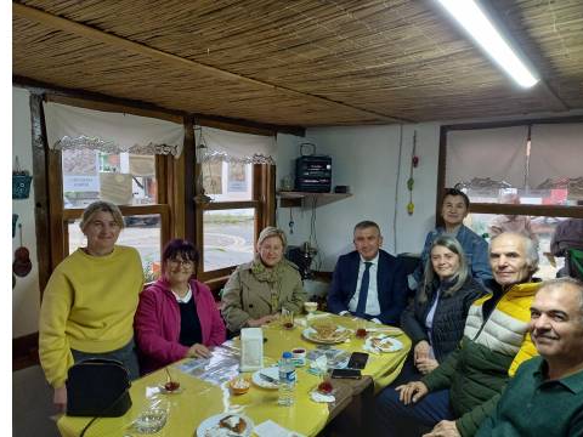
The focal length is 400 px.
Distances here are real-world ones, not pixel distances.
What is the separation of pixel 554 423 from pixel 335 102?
224 centimetres

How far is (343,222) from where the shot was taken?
14.4 feet

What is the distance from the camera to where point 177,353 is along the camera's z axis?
2.11 meters

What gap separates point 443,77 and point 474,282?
3.79ft

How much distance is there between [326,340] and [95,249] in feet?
4.25

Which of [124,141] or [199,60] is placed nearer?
[199,60]

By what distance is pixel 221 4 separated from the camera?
1264mm

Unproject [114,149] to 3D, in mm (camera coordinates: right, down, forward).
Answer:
(-1233, -480, 2844)

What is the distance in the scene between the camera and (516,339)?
1.57 meters

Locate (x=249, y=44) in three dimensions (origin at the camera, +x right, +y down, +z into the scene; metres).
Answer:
(-0.17, -0.70, 1.62)

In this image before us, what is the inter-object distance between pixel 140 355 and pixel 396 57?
2.02 meters

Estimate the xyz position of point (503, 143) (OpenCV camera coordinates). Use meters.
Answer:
(1.84, -0.65, 3.43)

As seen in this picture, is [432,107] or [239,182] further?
[239,182]

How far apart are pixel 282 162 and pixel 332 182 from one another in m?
0.59

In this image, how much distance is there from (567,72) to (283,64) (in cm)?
146

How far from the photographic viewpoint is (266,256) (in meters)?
2.69

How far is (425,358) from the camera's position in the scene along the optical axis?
2187 millimetres

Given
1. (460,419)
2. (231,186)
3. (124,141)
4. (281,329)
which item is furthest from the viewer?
(231,186)

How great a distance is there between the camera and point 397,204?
13.2 feet

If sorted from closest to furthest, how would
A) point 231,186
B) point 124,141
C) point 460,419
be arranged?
point 460,419
point 124,141
point 231,186

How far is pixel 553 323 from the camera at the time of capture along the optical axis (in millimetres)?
1161

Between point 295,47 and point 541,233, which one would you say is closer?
point 295,47

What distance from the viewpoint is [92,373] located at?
4.59 feet
